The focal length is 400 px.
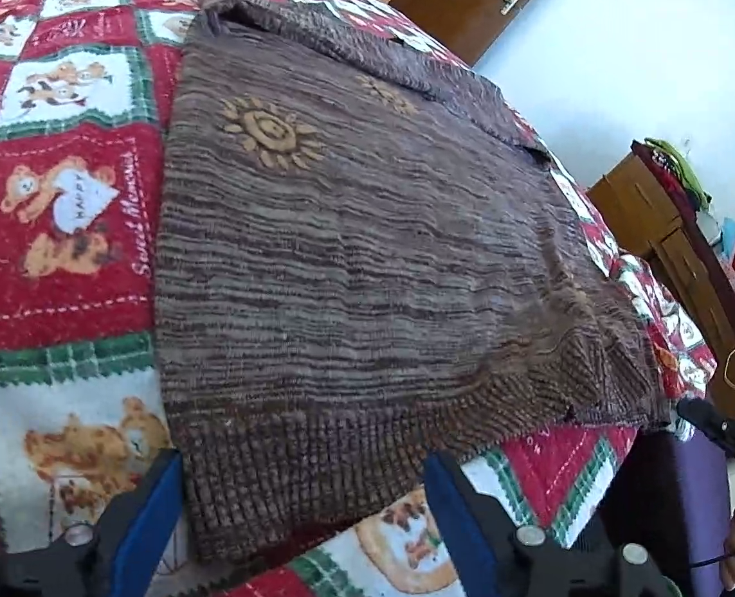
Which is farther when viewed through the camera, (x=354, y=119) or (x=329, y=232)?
(x=354, y=119)

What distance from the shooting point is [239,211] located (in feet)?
0.459

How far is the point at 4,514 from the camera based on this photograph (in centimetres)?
5.2

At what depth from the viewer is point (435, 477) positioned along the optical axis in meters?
0.097

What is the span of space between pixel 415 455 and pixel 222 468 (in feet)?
0.221

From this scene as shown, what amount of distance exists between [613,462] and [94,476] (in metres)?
0.257

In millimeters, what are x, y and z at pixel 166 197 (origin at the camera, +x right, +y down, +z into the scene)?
(-70, -38, 124)

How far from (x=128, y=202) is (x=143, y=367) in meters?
0.062

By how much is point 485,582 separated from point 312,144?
0.633 feet

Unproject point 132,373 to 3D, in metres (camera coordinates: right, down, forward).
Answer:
(-0.064, 0.019, 0.092)

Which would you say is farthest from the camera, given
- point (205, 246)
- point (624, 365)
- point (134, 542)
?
point (624, 365)

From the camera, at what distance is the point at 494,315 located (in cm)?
20.3

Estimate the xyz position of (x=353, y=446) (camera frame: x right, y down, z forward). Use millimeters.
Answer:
(-4, 47, 118)

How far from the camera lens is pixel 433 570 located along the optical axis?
0.102 m

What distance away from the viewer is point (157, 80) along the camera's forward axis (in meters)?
0.160

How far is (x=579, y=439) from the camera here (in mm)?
182

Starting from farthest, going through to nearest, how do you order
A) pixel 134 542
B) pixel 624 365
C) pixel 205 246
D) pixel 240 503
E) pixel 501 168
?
pixel 501 168 > pixel 624 365 > pixel 205 246 > pixel 240 503 > pixel 134 542

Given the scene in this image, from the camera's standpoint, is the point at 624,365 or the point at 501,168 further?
the point at 501,168

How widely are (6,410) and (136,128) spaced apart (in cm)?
12.3

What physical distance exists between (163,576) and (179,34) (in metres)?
0.300

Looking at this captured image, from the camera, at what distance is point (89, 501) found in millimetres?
69

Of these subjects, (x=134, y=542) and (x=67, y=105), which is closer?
(x=134, y=542)

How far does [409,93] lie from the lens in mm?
328
